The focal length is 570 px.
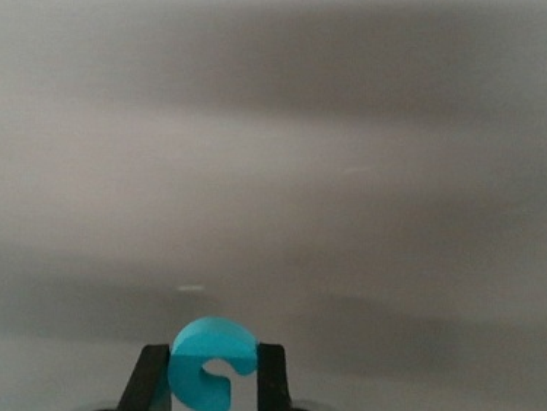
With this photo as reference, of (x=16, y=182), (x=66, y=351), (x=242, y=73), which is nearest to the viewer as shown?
(x=242, y=73)

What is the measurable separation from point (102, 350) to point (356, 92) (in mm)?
125

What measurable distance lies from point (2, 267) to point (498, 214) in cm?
16.0

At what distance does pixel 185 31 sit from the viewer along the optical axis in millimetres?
152

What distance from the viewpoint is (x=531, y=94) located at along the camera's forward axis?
0.152 metres

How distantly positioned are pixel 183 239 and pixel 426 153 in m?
0.078

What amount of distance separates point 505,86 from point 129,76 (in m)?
0.104

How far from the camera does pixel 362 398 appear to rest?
199 millimetres

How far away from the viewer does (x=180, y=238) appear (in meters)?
0.179

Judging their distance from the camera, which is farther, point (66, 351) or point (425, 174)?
point (66, 351)

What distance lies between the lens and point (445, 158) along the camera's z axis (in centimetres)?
16.1

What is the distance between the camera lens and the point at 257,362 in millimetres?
151

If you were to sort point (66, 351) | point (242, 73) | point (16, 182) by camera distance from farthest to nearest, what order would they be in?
point (66, 351) → point (16, 182) → point (242, 73)

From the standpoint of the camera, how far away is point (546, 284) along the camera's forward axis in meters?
0.175

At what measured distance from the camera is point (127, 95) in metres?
0.161

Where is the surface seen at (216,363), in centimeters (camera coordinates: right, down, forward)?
(-1.9, 5.1, 18.7)

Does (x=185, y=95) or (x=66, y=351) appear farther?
(x=66, y=351)

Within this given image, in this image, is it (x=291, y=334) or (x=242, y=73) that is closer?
(x=242, y=73)

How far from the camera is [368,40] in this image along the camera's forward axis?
0.149 metres

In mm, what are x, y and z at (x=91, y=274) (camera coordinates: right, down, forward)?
(-61, 23, 187)

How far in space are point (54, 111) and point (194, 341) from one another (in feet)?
0.261

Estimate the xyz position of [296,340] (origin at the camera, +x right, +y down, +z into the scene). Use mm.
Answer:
(7, 44, 191)

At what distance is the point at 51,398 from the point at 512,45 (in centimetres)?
19.5
